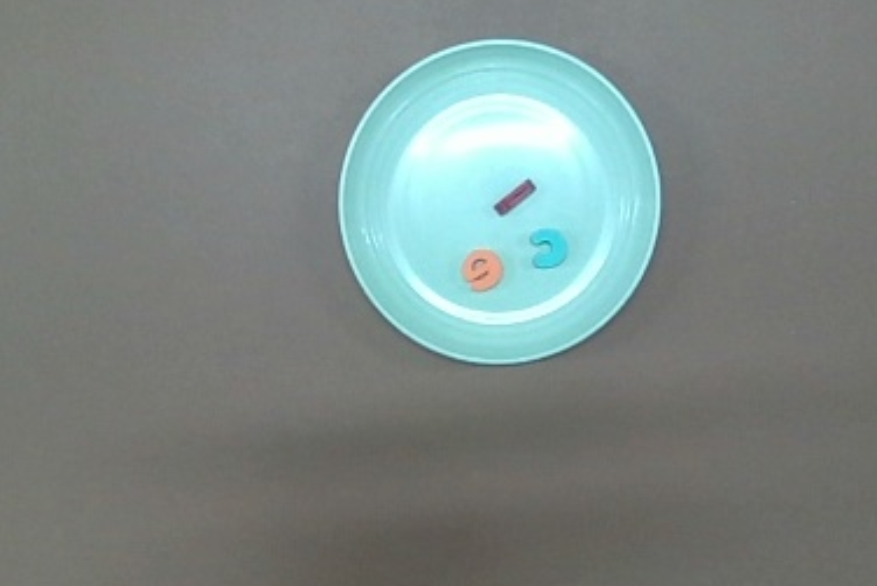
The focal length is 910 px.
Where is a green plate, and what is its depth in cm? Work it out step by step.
Pixel: (500, 171)
Edges: (499, 40), (499, 363)
Size in pixels = 363 - 40 = 323 px
True size: about 19.8 cm
Depth = focal length * true size / size in pixels = 910 * 19.8 / 323 = 55.8 cm
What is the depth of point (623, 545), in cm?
60.9
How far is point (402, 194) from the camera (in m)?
0.572
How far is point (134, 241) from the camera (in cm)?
59.1
